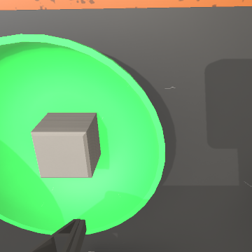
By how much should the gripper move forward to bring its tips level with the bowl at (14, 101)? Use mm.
50 mm
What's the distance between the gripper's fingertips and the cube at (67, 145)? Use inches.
2.6 in
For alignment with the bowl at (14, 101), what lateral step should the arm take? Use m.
0.089 m left
